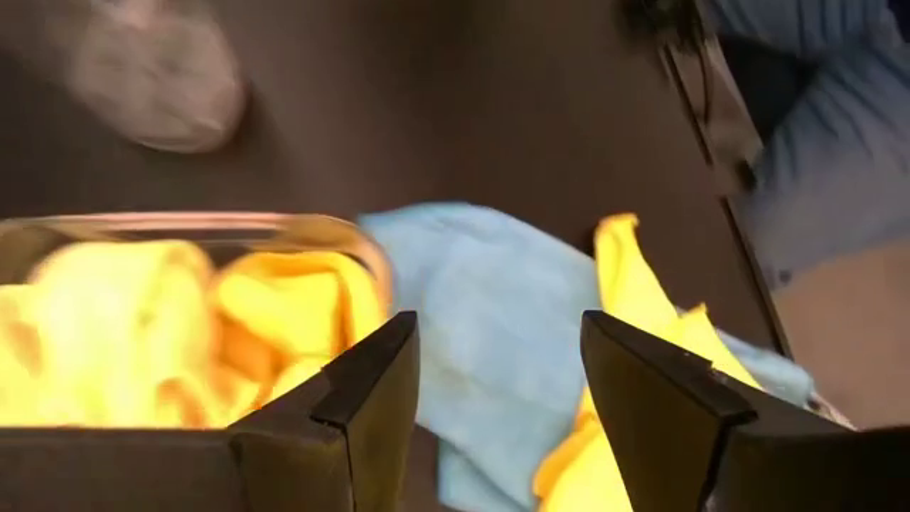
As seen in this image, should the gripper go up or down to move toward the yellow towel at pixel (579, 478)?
Down.

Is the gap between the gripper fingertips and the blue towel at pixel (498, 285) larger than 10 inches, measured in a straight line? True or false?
False.

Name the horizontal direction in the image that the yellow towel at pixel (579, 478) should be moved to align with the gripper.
Left.

